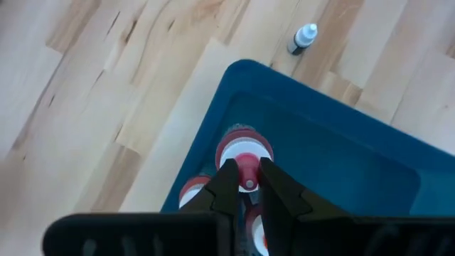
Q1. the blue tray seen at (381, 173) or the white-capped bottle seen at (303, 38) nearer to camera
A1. The white-capped bottle.

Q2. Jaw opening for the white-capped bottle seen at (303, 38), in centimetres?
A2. About 1.8 centimetres.

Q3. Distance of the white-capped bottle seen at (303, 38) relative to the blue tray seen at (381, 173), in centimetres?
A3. About 17.0 centimetres.

